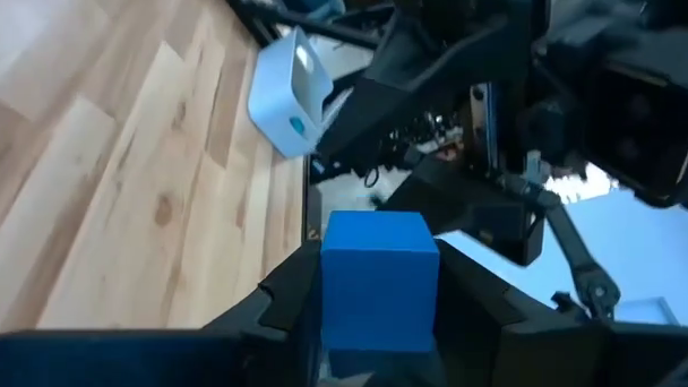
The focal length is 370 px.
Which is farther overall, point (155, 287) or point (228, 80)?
point (228, 80)

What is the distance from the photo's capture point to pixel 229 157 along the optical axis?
479 mm

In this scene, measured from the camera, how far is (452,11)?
0.436 feet

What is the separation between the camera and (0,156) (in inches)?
9.49

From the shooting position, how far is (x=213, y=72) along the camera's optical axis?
50.0 centimetres

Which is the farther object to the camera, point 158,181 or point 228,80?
point 228,80

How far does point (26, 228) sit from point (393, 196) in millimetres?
247

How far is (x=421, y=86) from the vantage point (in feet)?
0.428

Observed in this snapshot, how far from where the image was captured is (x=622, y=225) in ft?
9.826

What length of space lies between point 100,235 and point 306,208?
376 mm

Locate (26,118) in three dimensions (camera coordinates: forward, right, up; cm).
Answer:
(26.3, -23.2, 5.5)

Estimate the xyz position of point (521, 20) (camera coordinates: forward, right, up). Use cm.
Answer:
(12.2, 5.9, 5.8)

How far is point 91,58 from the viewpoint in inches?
12.93

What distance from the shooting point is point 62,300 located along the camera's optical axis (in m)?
0.250

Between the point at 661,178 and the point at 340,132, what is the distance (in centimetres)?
11.7

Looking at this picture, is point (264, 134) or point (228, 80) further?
point (264, 134)
